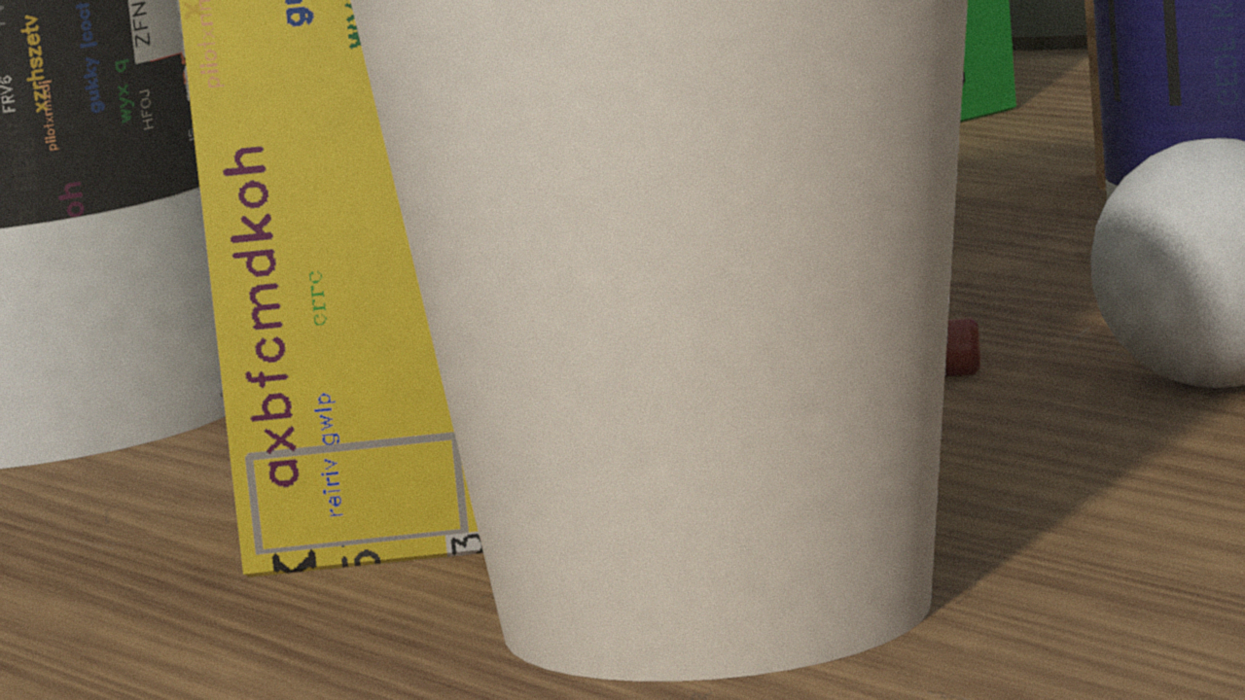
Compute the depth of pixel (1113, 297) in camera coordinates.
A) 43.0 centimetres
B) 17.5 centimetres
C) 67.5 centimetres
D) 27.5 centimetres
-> C) 67.5 centimetres
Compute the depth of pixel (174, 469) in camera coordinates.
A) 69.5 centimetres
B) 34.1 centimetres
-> A) 69.5 centimetres
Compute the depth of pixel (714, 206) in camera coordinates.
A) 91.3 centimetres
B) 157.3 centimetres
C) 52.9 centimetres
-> C) 52.9 centimetres
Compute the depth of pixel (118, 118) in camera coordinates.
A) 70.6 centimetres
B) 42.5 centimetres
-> A) 70.6 centimetres
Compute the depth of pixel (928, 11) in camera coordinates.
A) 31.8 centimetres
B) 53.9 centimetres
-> B) 53.9 centimetres
